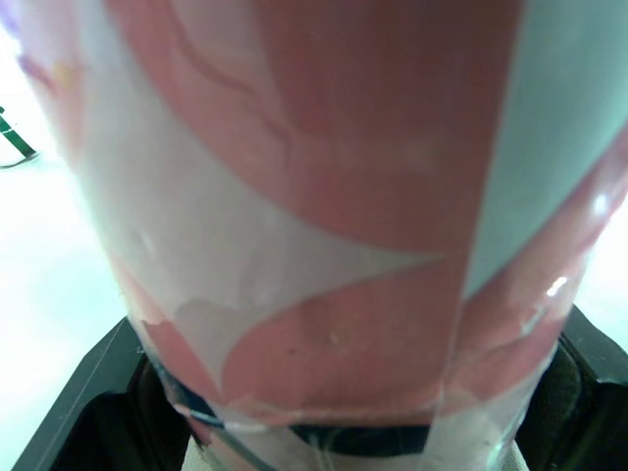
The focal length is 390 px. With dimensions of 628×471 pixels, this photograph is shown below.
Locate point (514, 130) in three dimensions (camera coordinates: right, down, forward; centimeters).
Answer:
(2.2, -1.2, 4.3)

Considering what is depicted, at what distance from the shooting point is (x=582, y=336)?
64 millimetres

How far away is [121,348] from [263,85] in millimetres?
52

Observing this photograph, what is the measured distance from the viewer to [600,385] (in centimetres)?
5.7

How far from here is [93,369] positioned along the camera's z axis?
0.063 metres

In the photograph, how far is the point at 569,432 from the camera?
0.062 meters

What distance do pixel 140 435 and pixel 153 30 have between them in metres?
0.061

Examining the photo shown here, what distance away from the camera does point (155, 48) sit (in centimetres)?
4.1

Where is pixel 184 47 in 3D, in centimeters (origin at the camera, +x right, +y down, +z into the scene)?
(-1.4, -2.0, 4.0)

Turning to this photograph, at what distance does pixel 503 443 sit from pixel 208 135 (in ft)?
0.231

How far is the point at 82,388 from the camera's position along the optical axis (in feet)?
0.198

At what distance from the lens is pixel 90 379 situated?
61 mm

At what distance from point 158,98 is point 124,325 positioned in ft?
0.152

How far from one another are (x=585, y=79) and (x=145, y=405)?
0.077 metres

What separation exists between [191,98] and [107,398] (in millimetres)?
48

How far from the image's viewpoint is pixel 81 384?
61 mm

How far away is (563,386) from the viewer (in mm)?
62

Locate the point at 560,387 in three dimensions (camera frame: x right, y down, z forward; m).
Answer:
(0.041, 0.025, 0.063)
